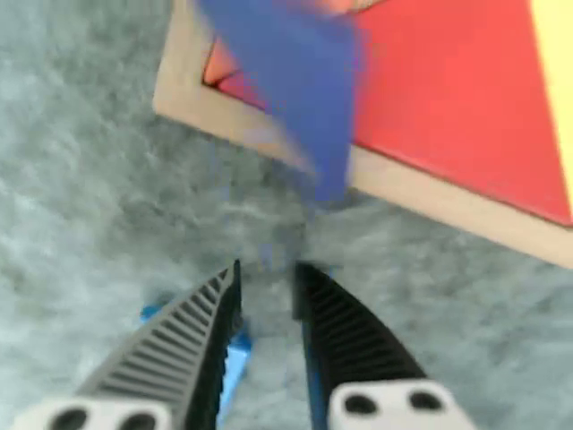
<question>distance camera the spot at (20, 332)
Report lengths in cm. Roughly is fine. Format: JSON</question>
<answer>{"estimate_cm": 13}</answer>
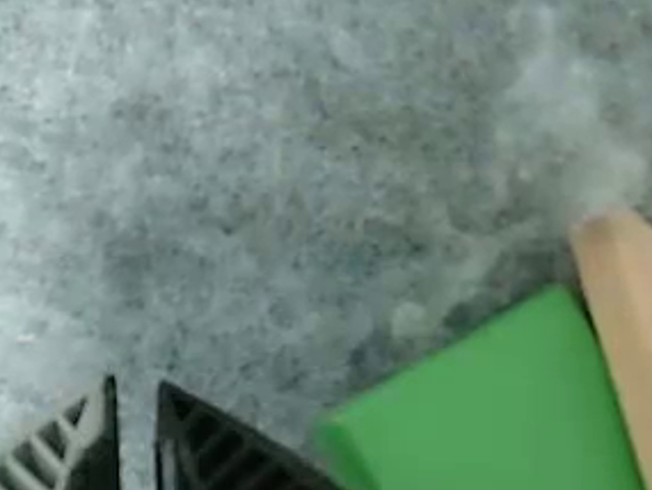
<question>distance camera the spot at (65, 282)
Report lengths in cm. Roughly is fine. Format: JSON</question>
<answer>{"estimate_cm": 12}</answer>
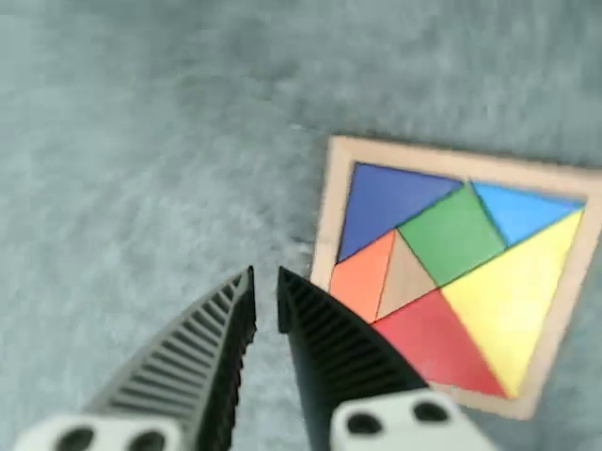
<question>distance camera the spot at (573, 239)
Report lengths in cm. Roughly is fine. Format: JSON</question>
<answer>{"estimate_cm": 18}</answer>
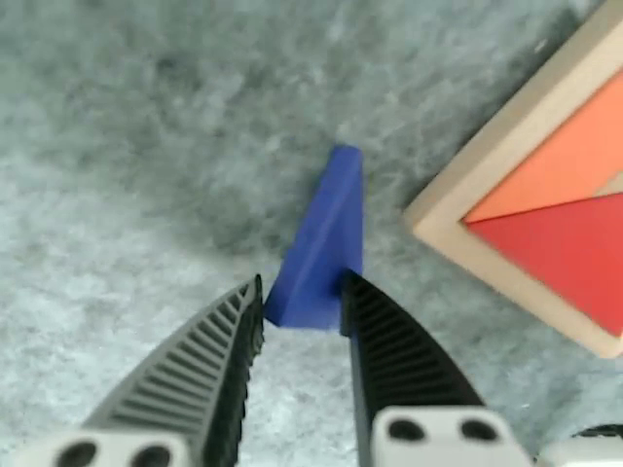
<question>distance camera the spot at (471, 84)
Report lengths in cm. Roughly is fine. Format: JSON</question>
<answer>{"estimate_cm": 10}</answer>
